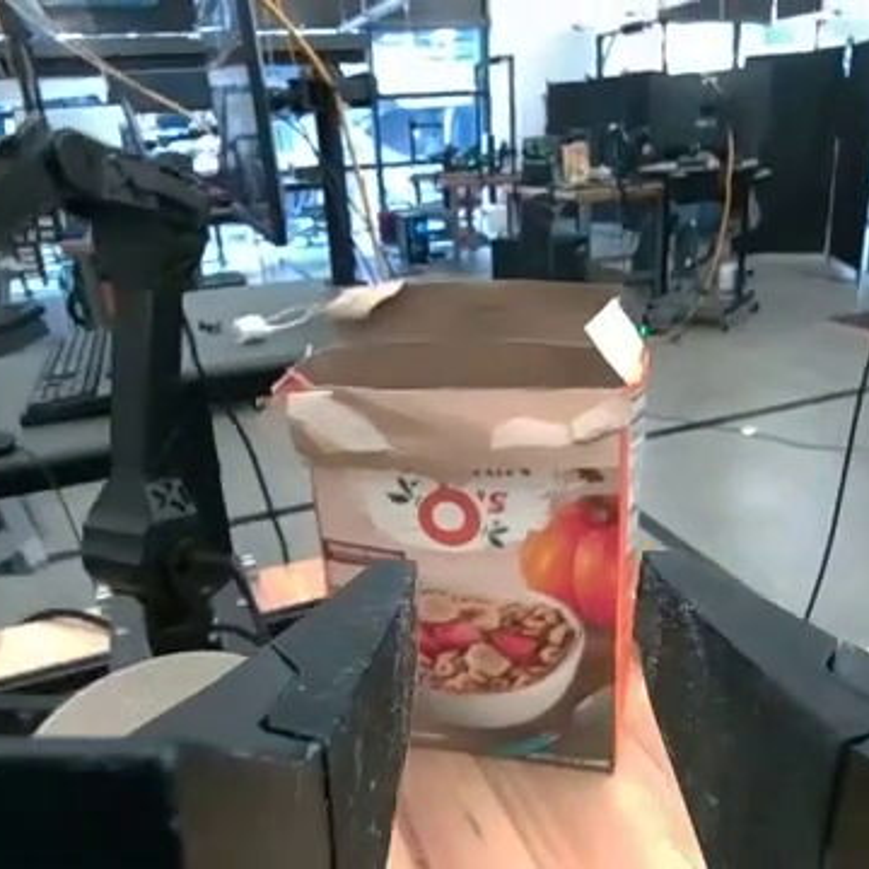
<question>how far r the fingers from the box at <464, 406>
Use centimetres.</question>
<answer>approx. 31.9 centimetres</answer>
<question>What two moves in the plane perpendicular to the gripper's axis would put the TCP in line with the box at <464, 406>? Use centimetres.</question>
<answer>left 1.0 centimetres; down 7.7 centimetres</answer>
